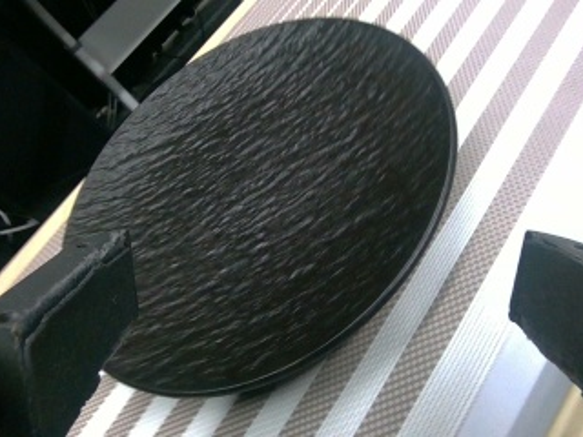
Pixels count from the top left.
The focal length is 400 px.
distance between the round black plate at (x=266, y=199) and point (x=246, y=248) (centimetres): 2.7
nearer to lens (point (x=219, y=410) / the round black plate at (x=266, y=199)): point (x=219, y=410)
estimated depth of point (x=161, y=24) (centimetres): 169.3
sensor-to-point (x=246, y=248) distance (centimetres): 18.1
